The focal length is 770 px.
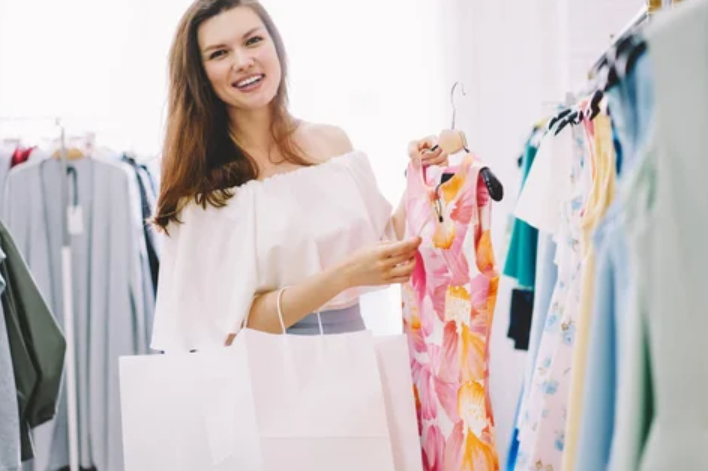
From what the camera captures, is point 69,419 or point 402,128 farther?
point 402,128

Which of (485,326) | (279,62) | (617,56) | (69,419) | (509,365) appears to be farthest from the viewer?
(509,365)

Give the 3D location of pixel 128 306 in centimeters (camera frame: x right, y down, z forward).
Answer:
(-74, 23, 255)

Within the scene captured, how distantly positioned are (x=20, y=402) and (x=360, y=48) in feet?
5.88

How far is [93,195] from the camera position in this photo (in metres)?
2.57

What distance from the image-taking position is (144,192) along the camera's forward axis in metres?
2.68

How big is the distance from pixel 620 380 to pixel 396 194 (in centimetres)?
241

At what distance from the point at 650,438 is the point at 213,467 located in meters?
0.84

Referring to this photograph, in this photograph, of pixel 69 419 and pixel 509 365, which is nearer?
pixel 69 419

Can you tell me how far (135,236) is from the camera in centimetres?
255

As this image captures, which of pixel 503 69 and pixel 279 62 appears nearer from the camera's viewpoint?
pixel 279 62

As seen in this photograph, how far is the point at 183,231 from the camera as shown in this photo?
1.61 m

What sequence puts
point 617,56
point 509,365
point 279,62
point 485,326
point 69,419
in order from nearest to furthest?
1. point 617,56
2. point 485,326
3. point 279,62
4. point 69,419
5. point 509,365

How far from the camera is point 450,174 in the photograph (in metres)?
1.31

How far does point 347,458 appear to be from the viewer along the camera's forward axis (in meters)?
1.18

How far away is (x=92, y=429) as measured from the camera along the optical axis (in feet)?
8.38

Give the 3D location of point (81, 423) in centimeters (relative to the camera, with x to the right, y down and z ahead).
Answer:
(-89, 62, 257)

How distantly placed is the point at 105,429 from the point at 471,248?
1.78m

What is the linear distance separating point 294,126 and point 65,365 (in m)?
1.28

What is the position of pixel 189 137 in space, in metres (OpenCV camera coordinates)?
(-0.34, -0.21, 1.63)

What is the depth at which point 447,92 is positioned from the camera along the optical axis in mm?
2942

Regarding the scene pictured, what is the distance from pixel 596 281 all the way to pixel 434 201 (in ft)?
2.02

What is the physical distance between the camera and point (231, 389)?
1.23 m
